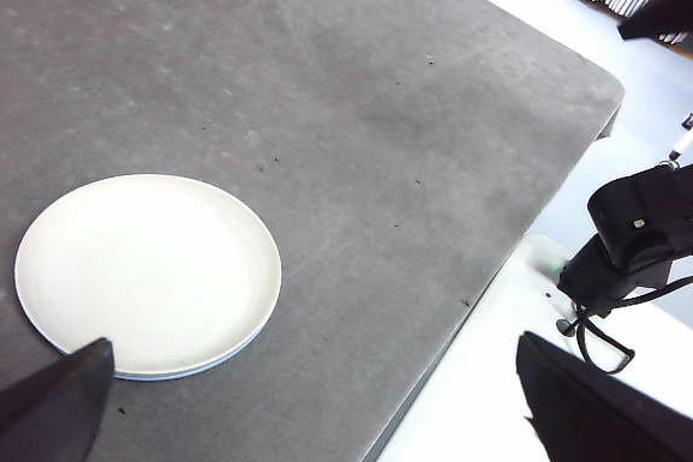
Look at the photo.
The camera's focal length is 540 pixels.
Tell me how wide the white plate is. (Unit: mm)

209 mm

